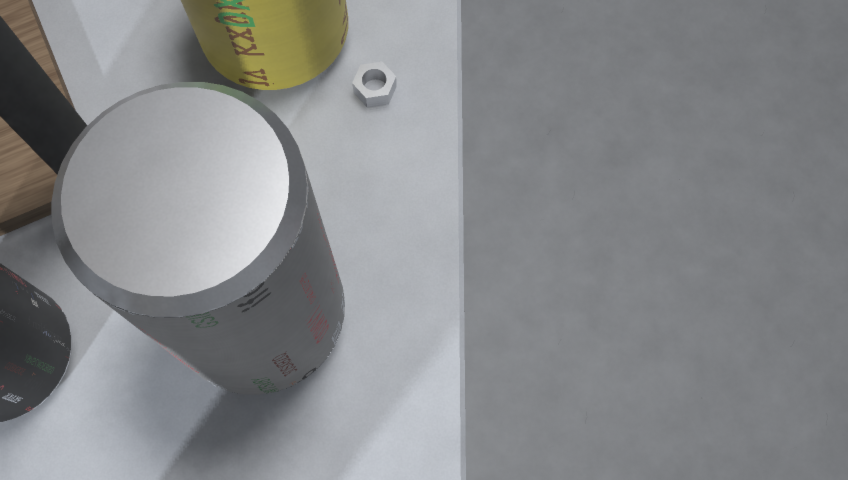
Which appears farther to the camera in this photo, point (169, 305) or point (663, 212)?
point (663, 212)

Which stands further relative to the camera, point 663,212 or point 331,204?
point 663,212

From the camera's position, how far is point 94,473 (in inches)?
12.42

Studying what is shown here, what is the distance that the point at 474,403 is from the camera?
1246mm

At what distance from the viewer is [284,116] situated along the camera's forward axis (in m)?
0.364

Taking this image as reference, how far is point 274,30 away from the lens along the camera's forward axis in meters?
0.323

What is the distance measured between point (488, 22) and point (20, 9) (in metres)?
1.158

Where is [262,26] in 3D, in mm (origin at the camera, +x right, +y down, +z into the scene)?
(-59, -79, 319)

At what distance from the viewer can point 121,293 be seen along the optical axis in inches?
8.37

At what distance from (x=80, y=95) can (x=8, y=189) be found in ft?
0.170

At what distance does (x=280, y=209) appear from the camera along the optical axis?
219 mm

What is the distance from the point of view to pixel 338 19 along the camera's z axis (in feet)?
1.148

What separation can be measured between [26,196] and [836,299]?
48.61 inches

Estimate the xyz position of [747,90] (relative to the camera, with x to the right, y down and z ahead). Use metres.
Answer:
(0.529, -0.245, 1.417)

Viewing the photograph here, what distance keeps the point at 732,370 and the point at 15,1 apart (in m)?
1.125

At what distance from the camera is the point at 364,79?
14.40 inches

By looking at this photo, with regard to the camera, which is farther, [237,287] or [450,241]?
[450,241]
